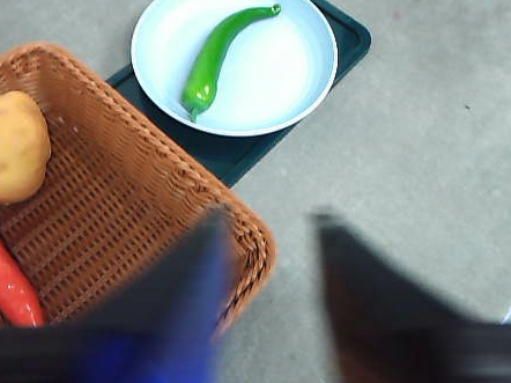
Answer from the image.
When the wrist drifts right in the image from above the pepper at (219, 52), is it going away from or toward the tan potato?
A: toward B: away from
-> B
If the box drawn around the pepper at (219, 52) is expanded until it covers the tan potato too, which vertical edge of the box stays where it was, the right or left one?
A: right B: left
-> A
With pixel rows counted downward from the top edge, which has the smaller row number, the pepper at (219, 52) or the tan potato?
A: the tan potato B: the pepper
-> B
